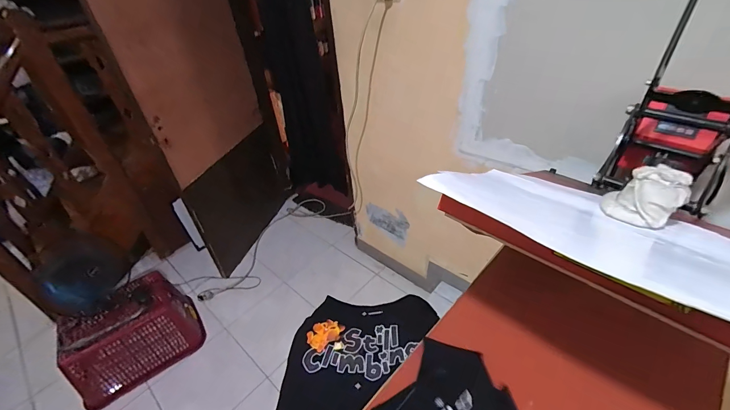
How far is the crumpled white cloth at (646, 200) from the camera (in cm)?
48.5
